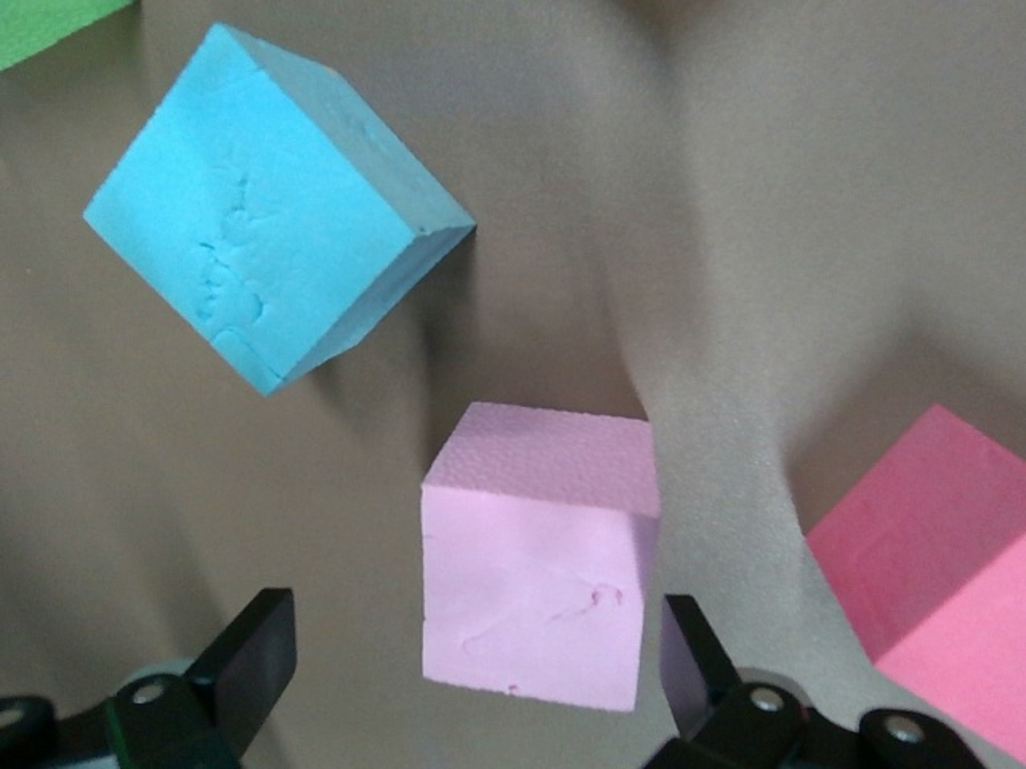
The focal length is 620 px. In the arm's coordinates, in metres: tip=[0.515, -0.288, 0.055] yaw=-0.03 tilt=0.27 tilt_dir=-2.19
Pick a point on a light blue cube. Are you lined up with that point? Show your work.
Light blue cube: at (265, 201)
Spot straight below the gripper: (480, 621)
Offset right in the image ≈ -0.046 m
Offset up in the image ≈ 0.109 m
Image right, in the arm's axes = (cos(yaw), sin(yaw)) = (cos(-0.03), sin(-0.03)) = (1.000, -0.030)
Image up, in the arm's axes = (-sin(yaw), cos(yaw)) = (0.030, 1.000)
Move = offset right × image right + offset up × image up = -0.046 × (1.000, -0.030) + 0.109 × (0.030, 1.000) = (-0.043, 0.110) m
Goal = tip + move = (0.515, -0.288) + (-0.043, 0.110) = (0.472, -0.178) m
Distance to move = √((-0.043)² + 0.110²) = 0.118 m
Lined up (within 0.02 m)? 0.118 ≥ 0.02, so no
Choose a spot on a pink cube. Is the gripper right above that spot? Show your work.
Pink cube: at (542, 561)
Spot straight below the gripper: (480, 621)
Offset right in the image ≈ 0.016 m
Offset up in the image ≈ 0.021 m
Image right, in the arm's axes = (cos(yaw), sin(yaw)) = (cos(-0.03), sin(-0.03)) = (1.000, -0.030)
Image up, in the arm's axes = (-sin(yaw), cos(yaw)) = (0.030, 1.000)
Move = offset right × image right + offset up × image up = 0.016 × (1.000, -0.030) + 0.021 × (0.030, 1.000) = (0.017, 0.021) m
Goal = tip + move = (0.515, -0.288) + (0.017, 0.021) = (0.532, -0.267) m
Distance to move = √(0.017² + 0.021²) = 0.027 m
Lined up (within 0.02 m)? 0.027 ≥ 0.02, so no
